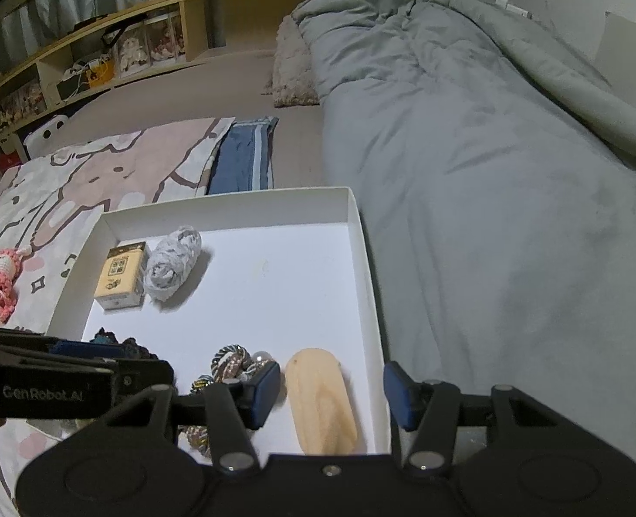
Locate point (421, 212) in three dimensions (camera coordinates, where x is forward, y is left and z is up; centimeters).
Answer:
(26.7, -8.8, 4.1)

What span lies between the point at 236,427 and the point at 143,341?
10.75 inches

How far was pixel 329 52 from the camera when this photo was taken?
564 mm

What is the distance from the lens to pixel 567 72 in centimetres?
33.7

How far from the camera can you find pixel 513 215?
20.5 cm

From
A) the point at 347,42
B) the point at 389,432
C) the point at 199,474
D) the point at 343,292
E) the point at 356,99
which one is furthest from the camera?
the point at 347,42

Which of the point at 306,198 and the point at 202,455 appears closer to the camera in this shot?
the point at 202,455

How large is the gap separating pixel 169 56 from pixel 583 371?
55.22 inches

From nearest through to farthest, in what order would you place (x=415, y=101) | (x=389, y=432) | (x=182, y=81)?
(x=389, y=432) < (x=415, y=101) < (x=182, y=81)

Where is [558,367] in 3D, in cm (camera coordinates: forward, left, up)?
(13.2, -12.9, -5.6)

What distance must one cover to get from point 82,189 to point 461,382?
65.8 centimetres

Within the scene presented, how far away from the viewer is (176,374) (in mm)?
263

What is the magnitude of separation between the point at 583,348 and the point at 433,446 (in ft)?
0.487

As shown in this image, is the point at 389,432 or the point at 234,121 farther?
the point at 234,121

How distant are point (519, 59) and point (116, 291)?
0.695 m

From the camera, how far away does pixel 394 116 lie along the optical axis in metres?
0.399

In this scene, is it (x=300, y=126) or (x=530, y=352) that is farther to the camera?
(x=300, y=126)

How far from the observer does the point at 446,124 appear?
31.6cm

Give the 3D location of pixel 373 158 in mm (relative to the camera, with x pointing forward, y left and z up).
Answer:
(375, -65, 121)

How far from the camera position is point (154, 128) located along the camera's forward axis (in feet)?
1.970

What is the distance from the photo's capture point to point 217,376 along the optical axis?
22.5 cm

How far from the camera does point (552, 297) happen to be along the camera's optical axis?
156 millimetres

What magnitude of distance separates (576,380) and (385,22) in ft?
2.462
